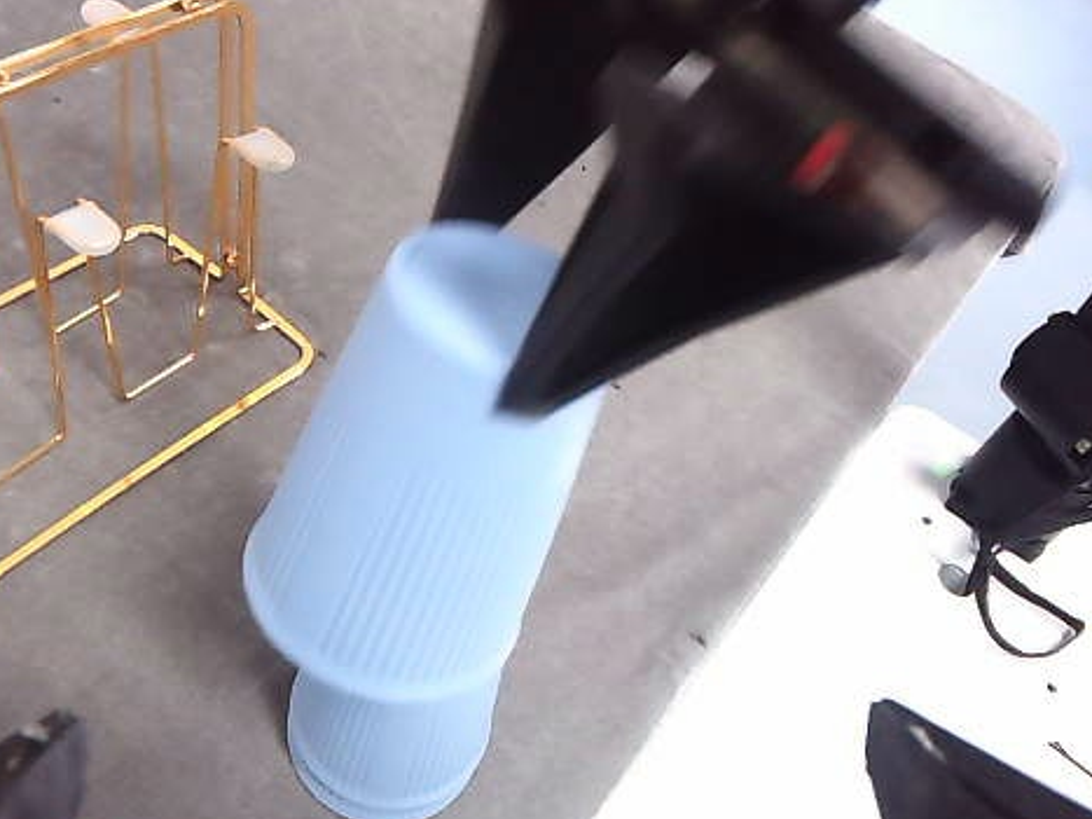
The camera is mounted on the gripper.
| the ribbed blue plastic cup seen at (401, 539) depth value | 277 millimeters |
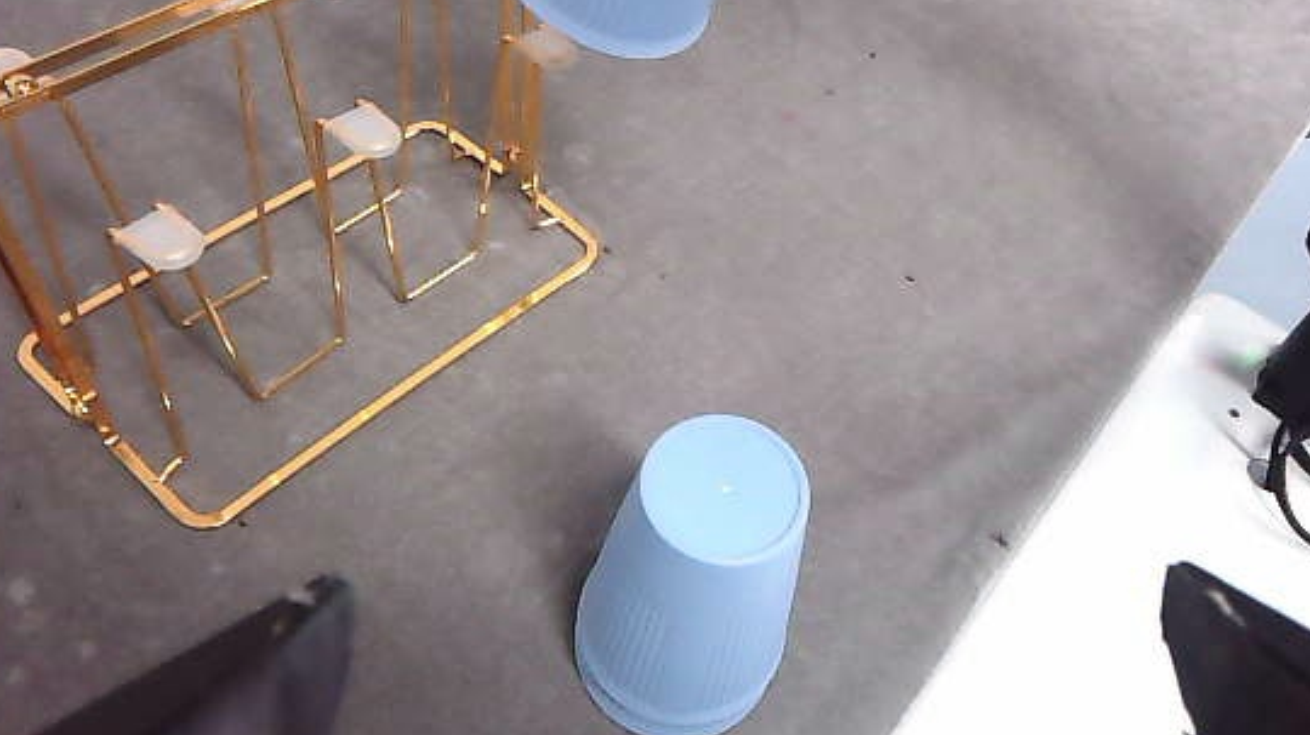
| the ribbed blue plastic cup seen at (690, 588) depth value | 355 millimeters |
